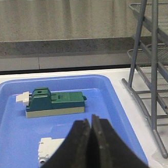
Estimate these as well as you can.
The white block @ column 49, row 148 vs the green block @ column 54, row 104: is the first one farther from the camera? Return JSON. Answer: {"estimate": false}
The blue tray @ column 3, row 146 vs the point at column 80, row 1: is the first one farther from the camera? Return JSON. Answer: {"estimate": false}
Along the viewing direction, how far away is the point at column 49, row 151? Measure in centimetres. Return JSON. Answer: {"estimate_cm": 38.3}
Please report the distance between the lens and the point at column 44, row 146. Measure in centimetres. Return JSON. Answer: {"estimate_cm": 39.2}
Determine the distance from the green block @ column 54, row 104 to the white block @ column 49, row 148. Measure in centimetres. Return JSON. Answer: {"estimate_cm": 13.8}
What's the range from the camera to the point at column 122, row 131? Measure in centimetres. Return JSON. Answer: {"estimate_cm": 44.8}
